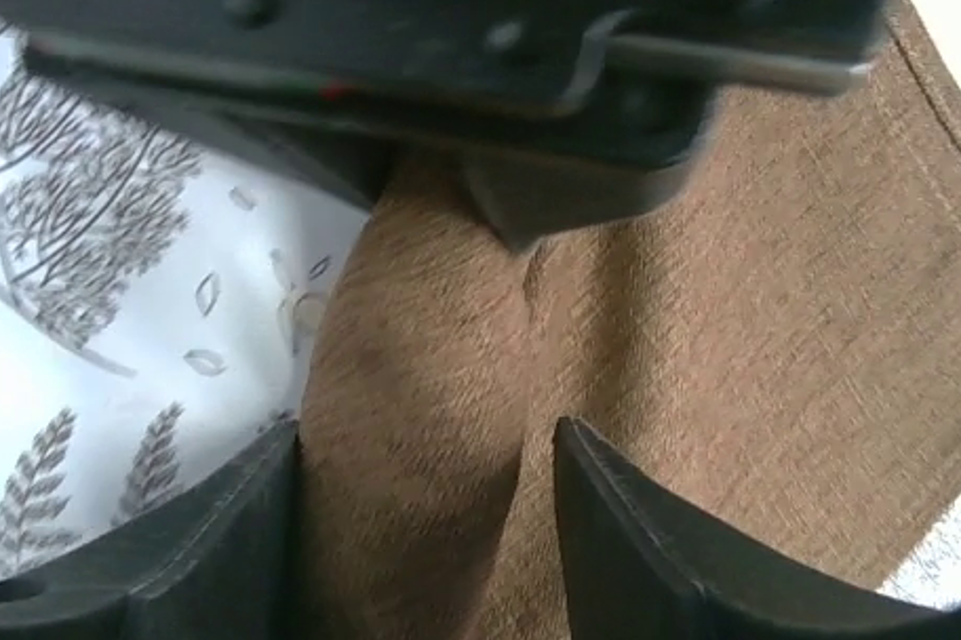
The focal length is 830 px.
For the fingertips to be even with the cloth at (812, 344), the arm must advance 4 centimetres.
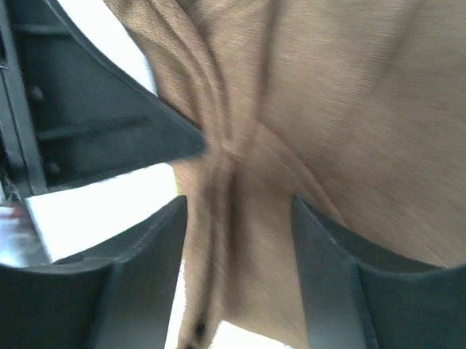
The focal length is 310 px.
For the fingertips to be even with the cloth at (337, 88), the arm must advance 3 centimetres.
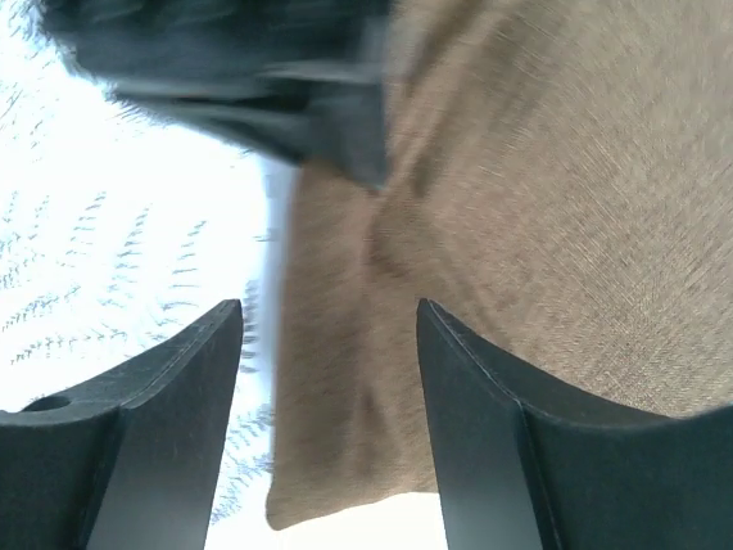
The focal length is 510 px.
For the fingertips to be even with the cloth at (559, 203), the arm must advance 5 centimetres.
